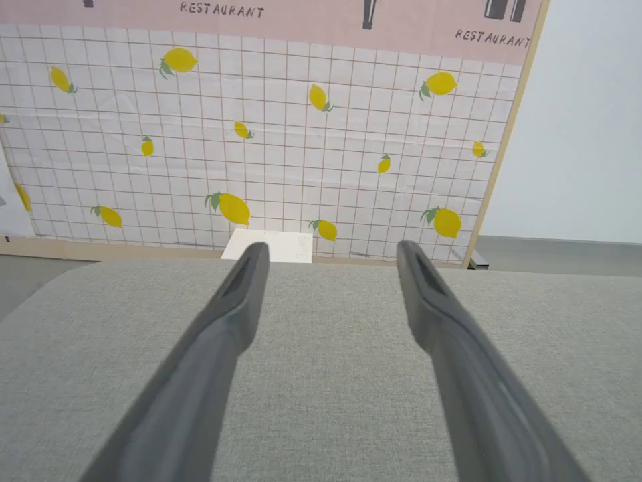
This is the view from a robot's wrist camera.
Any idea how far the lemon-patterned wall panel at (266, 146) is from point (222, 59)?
Around 8.4 inches.
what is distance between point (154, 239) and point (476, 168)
Around 35.8 inches.
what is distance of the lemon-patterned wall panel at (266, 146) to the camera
Around 32.1 inches.
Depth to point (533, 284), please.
Around 16.3 inches.
